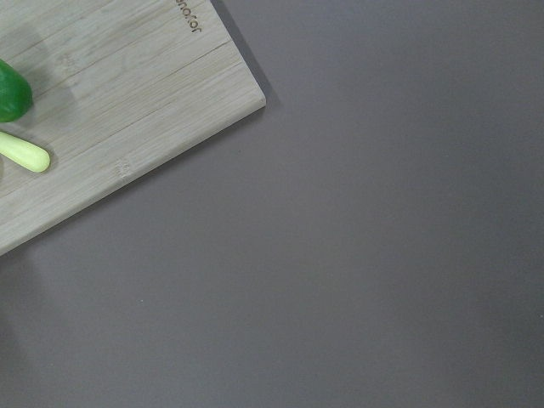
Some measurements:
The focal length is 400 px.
Prompt: In this picture, how far from the camera is the point at [271, 353]?
A: 36.4 cm
B: 54.2 cm
Response: A

Prompt: How far off is the point at [77, 123] from whoever took this picture?
A: 36.1 cm
B: 58.6 cm
C: 22.3 cm
D: 95.1 cm
Response: A

Prompt: Could you estimate how far the point at [35, 127] is from the camera?
A: 62.4 cm
B: 36.2 cm
Response: B

Prompt: Tell me if the point at [377, 75] is nearer to the camera than 60 cm.
A: Yes
B: No
Response: A

Prompt: Quick one: depth of the point at [414, 195]?
A: 62.5 cm
B: 36.8 cm
Response: B

Prompt: Let me know the depth of the point at [392, 147].
A: 19.5 cm
B: 37.0 cm
Response: B

Prompt: Find the distance between the point at [77, 123] and the point at [271, 353].
A: 236.9 cm
B: 115.6 cm
C: 27.5 cm
D: 56.4 cm
Response: C

Prompt: camera to the point at [15, 62] distance pls
A: 79.8 cm
B: 36.6 cm
Response: B

